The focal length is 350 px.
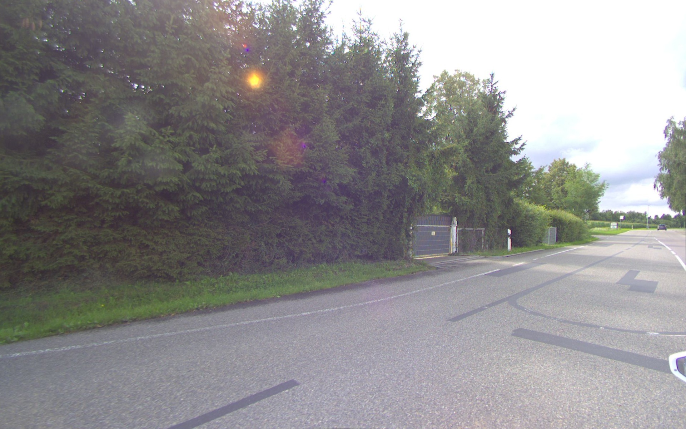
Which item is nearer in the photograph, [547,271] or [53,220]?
[53,220]

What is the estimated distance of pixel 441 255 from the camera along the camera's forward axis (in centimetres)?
1503

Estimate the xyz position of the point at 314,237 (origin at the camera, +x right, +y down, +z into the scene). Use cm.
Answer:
(-93, 58, 1058)

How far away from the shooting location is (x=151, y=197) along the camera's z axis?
696 centimetres

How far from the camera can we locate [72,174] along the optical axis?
20.5 feet

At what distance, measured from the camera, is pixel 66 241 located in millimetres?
6524

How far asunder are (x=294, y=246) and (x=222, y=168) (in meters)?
3.38

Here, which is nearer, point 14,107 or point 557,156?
point 14,107

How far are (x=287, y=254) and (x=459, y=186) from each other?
35.8ft

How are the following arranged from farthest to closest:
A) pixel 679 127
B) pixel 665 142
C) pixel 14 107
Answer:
pixel 665 142, pixel 679 127, pixel 14 107

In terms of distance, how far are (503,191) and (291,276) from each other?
14026 mm

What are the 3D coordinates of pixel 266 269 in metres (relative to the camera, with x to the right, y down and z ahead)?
(-2.15, 1.35, 9.51)

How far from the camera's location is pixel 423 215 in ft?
46.8

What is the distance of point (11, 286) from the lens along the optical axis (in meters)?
6.21

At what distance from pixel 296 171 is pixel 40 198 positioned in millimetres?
5066

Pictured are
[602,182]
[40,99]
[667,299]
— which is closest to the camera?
[40,99]

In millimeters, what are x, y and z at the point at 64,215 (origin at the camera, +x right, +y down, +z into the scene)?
(-5062, -24, 6324)

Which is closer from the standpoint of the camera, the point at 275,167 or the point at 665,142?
the point at 275,167

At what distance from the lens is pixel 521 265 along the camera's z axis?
39.8ft

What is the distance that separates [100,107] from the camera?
6.50m

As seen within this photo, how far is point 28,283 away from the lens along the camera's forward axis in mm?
6266

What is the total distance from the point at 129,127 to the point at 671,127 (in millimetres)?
70349

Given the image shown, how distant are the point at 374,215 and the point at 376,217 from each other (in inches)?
10.0
